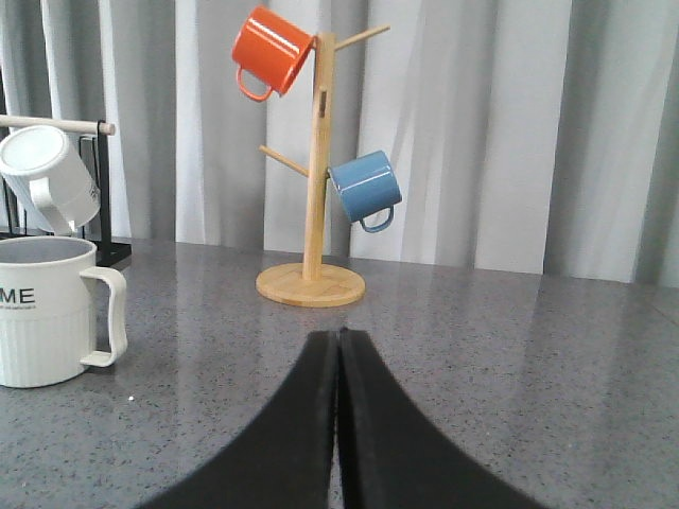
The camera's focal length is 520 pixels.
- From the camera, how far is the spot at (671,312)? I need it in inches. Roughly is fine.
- approx. 25 in
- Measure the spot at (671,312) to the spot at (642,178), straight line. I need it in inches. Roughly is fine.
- approx. 7 in
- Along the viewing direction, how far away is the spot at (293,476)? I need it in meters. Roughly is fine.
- approx. 0.06 m
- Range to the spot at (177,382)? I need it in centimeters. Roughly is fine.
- approx. 41 cm
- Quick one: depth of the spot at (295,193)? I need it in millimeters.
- approx. 770 mm
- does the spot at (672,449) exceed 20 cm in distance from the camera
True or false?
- true
